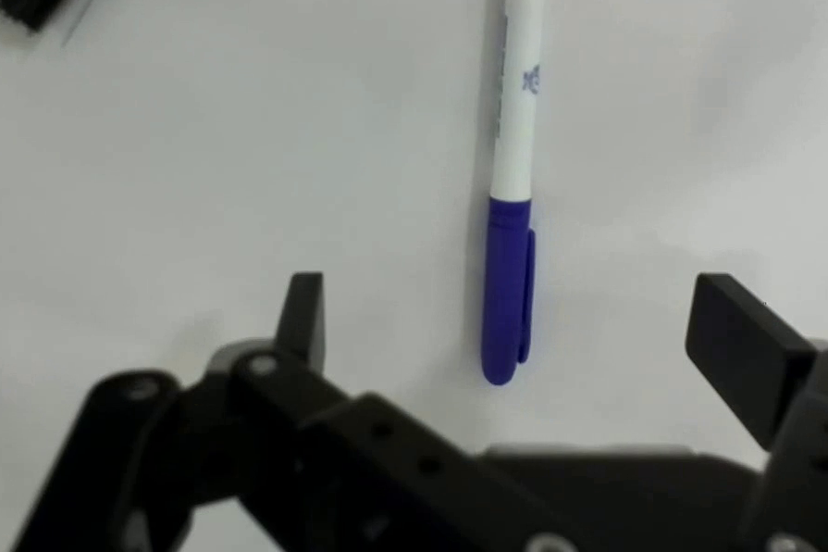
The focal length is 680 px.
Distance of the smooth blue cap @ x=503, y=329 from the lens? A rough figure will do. About 22 cm
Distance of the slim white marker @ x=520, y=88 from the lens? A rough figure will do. About 20 cm
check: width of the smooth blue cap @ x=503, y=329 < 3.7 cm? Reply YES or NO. YES
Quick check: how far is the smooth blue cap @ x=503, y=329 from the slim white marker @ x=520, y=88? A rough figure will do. About 8 cm
